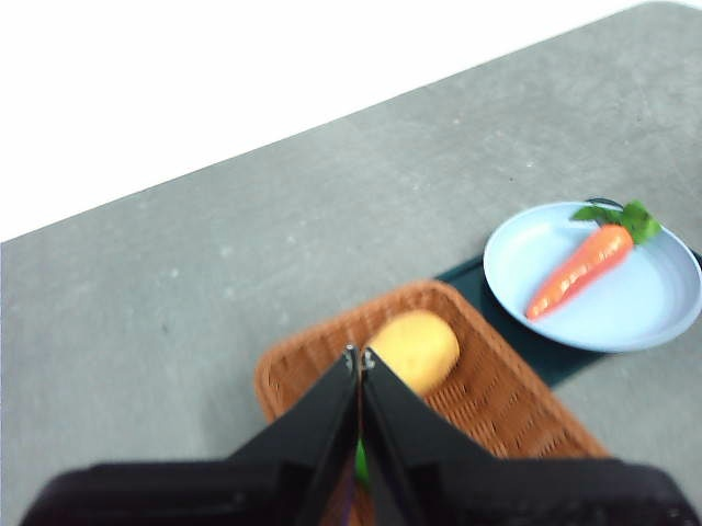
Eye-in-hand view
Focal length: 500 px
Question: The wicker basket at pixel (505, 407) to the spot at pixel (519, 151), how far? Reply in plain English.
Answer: The estimated distance from the spot at pixel (519, 151) to the wicker basket at pixel (505, 407) is 16.4 in.

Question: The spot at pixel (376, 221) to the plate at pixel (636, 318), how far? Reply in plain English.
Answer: The estimated distance from the plate at pixel (636, 318) to the spot at pixel (376, 221) is 12.0 in.

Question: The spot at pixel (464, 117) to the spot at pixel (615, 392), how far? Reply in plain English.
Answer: The estimated distance from the spot at pixel (615, 392) to the spot at pixel (464, 117) is 19.0 in.

